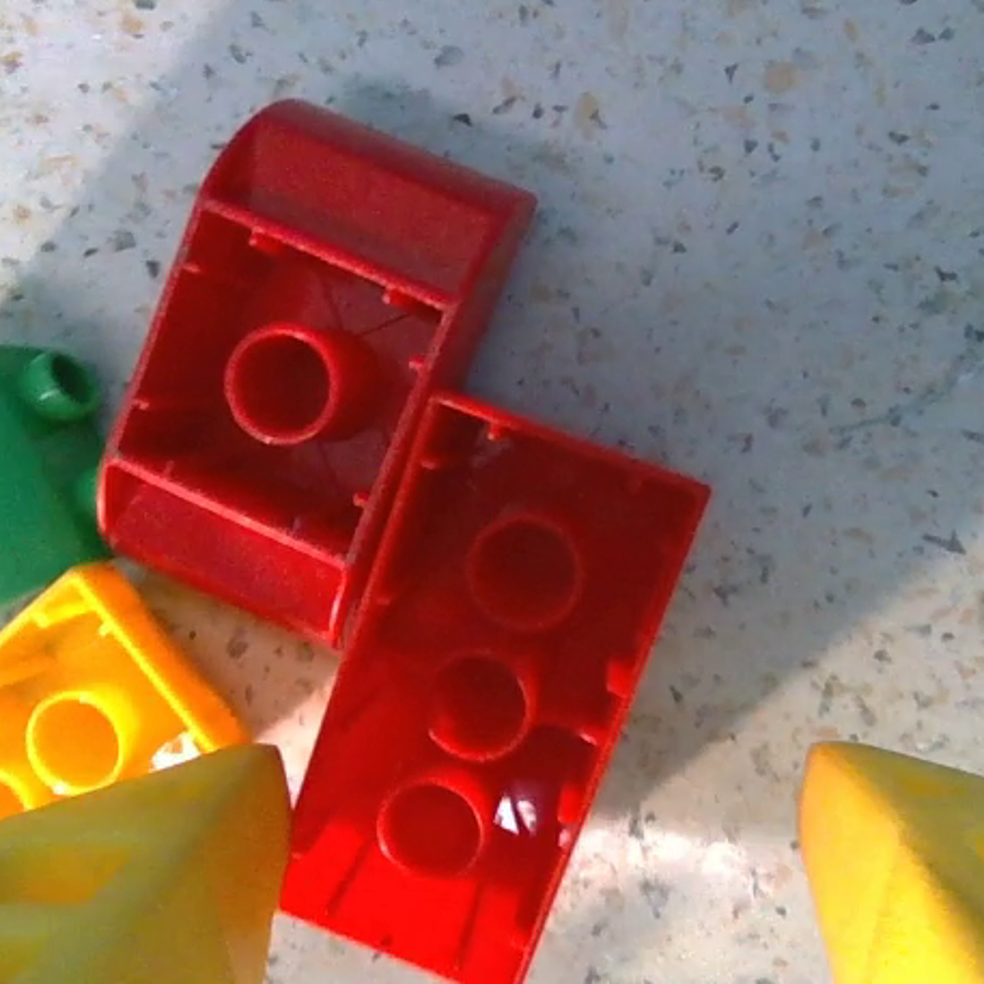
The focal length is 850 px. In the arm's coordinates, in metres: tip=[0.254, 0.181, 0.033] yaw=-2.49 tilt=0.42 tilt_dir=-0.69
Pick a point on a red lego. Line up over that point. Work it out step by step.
Red lego: at (535, 547)
Spot straight below the gripper: (545, 778)
Offset right in the image ≈ -0.001 m
Offset up in the image ≈ 0.026 m
Image right, in the arm's axes = (cos(yaw), sin(yaw)) = (cos(-2.49), sin(-2.49)) = (-0.795, -0.606)
Image up, in the arm's axes = (-sin(yaw), cos(yaw)) = (0.606, -0.795)
Move = offset right × image right + offset up × image up = -0.001 × (-0.795, -0.606) + 0.026 × (0.606, -0.795) = (0.017, -0.020) m
Target = tip + move = (0.254, 0.181) + (0.017, -0.020) = (0.271, 0.161) m
Distance to move = √(0.017² + (-0.020)²) = 0.026 m
Lined up before moving (within 0.02 m)? 0.026 ≥ 0.02, so no
